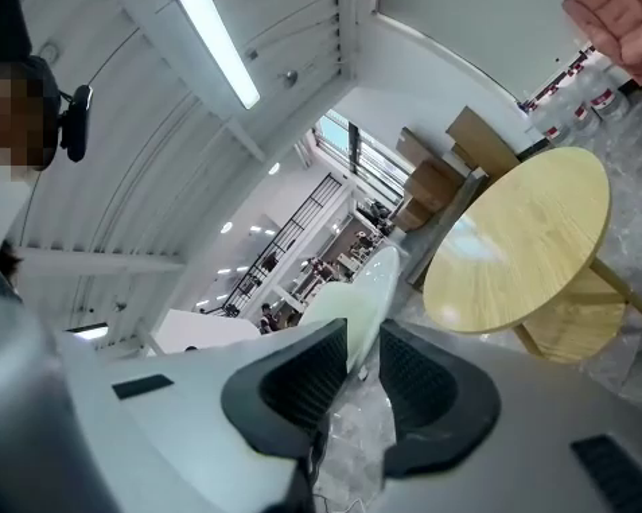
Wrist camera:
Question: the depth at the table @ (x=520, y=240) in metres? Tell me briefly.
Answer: Roughly 0.30 metres.

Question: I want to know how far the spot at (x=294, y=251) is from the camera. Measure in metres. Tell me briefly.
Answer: Roughly 5.09 metres.

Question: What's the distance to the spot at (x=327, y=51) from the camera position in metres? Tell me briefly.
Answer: Roughly 1.88 metres.

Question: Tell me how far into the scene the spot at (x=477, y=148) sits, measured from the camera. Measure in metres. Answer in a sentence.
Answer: It's about 1.85 metres away.

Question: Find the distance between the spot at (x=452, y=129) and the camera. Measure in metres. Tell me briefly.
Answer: Approximately 1.95 metres.

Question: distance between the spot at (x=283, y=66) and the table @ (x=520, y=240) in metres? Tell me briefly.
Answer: Just about 2.62 metres.

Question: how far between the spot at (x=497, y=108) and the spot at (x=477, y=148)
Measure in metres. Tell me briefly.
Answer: Just about 0.65 metres.

